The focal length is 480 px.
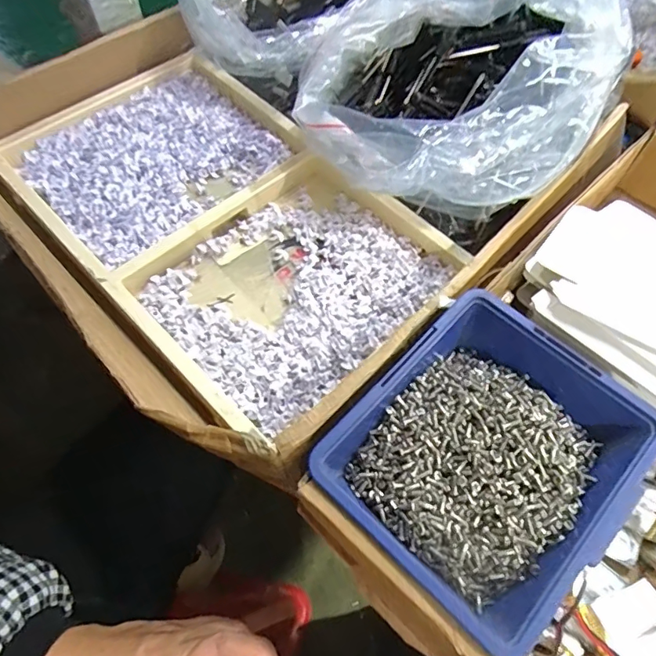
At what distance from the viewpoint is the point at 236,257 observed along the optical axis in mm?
353

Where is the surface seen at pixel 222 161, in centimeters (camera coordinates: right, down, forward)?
(-8.3, -13.1, 38.6)

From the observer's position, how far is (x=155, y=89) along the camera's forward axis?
41.4cm

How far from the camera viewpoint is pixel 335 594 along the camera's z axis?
893 millimetres

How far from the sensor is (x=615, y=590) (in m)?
0.24

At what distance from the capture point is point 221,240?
1.154ft

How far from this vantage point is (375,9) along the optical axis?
36.1cm

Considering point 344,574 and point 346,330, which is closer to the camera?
point 346,330

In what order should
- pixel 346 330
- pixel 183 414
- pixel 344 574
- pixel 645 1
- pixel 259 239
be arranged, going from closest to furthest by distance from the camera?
pixel 183 414 → pixel 346 330 → pixel 259 239 → pixel 645 1 → pixel 344 574

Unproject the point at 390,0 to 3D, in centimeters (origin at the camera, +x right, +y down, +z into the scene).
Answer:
(4.6, -24.0, 36.1)

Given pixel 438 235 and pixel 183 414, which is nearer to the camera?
pixel 183 414

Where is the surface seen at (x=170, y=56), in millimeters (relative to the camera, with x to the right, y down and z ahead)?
(-133, -230, 418)

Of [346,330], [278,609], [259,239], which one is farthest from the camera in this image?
[278,609]

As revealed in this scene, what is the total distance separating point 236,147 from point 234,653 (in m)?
0.35

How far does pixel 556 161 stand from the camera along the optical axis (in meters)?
0.31

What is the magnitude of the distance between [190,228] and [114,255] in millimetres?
57

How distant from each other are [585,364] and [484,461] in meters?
0.07

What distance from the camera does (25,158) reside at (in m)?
0.38

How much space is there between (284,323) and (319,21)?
0.23 metres

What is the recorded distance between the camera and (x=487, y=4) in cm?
35.5

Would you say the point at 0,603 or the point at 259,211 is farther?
the point at 259,211

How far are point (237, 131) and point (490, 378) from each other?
28.2 centimetres

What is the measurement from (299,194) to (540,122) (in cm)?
17.4
